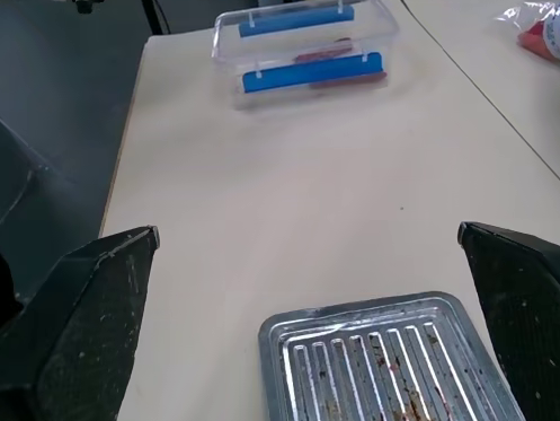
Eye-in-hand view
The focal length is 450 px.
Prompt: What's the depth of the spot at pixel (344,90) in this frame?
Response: Roughly 0.493 m from the viewpoint.

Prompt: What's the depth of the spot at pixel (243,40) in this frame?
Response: Roughly 0.539 m from the viewpoint.

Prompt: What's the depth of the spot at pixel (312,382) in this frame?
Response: Roughly 0.264 m from the viewpoint.

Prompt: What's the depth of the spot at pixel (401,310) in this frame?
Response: Roughly 0.288 m from the viewpoint.

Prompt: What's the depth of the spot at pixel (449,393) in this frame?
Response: Roughly 0.253 m from the viewpoint.

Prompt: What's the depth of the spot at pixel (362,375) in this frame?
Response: Roughly 0.265 m from the viewpoint.

